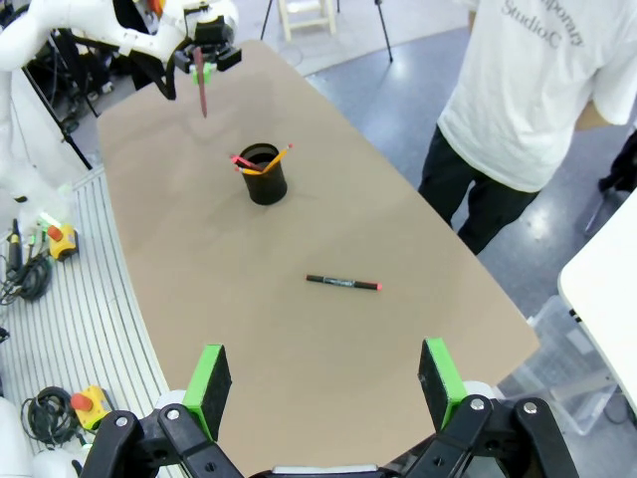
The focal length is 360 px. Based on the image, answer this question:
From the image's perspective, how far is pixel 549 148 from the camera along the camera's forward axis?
2.301 ft

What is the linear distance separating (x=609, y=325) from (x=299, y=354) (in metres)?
0.61

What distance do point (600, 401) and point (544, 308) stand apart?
515 millimetres

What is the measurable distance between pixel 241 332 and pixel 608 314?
28.22 inches

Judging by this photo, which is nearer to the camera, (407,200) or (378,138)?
(407,200)

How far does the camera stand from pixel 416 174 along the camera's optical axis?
1889 mm

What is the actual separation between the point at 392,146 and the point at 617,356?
1697 millimetres

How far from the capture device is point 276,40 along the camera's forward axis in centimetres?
269.5

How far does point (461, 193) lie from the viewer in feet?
3.48

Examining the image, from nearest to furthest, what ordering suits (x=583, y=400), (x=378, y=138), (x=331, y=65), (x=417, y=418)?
(x=417, y=418), (x=583, y=400), (x=378, y=138), (x=331, y=65)

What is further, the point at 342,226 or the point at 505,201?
the point at 505,201

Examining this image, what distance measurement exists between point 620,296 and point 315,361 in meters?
0.64

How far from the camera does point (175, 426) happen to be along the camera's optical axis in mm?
87

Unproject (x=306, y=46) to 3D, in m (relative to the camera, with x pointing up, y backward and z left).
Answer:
(1.627, -2.614, 0.102)

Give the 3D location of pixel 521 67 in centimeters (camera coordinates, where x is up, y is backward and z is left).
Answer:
(36.8, -59.1, -41.3)

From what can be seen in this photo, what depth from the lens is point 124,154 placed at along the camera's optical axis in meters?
0.86

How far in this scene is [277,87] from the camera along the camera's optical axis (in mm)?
924

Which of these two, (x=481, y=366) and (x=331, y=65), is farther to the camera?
(x=331, y=65)

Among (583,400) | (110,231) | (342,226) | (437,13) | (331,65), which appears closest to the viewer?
(342,226)

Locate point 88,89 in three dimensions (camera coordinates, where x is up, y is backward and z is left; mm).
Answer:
(1391, -2501, 2029)

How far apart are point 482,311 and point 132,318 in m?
0.77

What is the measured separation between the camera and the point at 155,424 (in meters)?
0.09

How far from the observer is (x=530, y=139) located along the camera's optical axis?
2.289 ft
